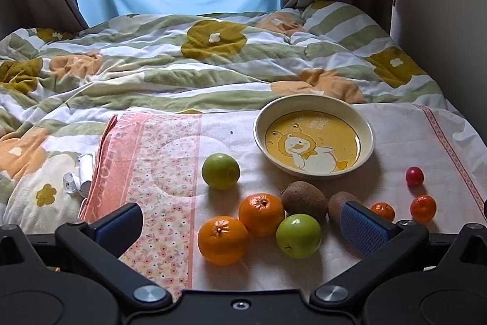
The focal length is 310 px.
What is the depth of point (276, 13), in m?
1.380
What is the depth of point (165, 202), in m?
0.442
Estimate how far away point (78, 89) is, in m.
1.021
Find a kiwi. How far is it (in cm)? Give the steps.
Pixel: (302, 198)
Edge pixels: (282, 193), (327, 206)
Span in the image = √((327 - 282)² + (206 - 193)²) = 47 px
Real span ≈ 6.3 cm
Depth = focal length × real span / span in the image = 310 × 6.3 / 47 = 41.6 cm
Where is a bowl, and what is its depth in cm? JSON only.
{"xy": [313, 162], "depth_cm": 47.9}
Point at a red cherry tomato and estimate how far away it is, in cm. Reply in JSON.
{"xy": [423, 207], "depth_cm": 37.2}
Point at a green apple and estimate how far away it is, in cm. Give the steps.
Pixel: (299, 231)
Edge pixels: (275, 236), (321, 236)
Span in the image = 321 - 275 = 46 px
Real span ≈ 5.5 cm
Depth = focal length × real span / span in the image = 310 × 5.5 / 46 = 37.1 cm
